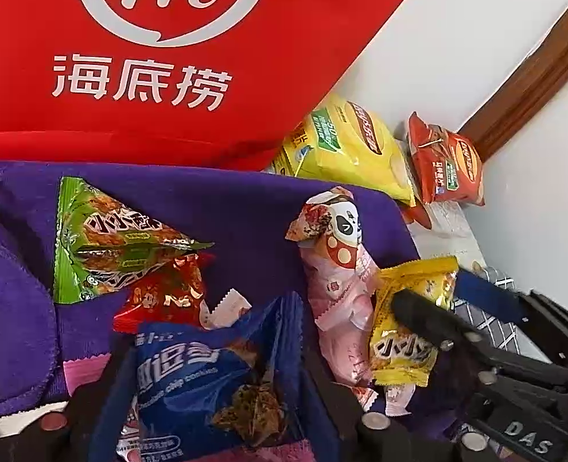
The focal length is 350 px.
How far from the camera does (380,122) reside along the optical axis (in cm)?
38.8

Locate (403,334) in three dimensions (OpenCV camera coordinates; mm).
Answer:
(75, 60, 201)

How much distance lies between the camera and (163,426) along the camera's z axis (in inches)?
3.61

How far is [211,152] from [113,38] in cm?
10.4

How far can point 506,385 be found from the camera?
103 mm

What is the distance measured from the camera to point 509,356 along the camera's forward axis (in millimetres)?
120

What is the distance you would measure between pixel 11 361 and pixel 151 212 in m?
0.124

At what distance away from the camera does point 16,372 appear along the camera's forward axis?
0.126 metres

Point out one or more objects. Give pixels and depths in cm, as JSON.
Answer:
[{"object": "red packet", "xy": [163, 295], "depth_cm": 17.2}, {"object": "green triangular packet", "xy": [105, 238], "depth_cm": 13.9}, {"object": "blue cookie packet", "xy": [214, 376], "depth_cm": 9.8}, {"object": "purple cloth", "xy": [31, 307], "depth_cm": 14.7}]

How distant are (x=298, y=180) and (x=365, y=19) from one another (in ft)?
0.433

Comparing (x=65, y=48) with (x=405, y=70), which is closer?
(x=65, y=48)

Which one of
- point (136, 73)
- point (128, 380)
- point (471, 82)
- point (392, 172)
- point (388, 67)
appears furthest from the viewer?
point (471, 82)

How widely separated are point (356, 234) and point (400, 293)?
0.250 ft

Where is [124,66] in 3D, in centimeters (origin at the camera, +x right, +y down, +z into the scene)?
(-7.5, -8.4, 15.0)

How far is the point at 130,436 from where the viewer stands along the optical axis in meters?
0.113

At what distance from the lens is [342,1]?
0.152m

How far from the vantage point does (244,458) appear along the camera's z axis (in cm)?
12.2

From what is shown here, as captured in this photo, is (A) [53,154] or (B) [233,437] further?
(A) [53,154]
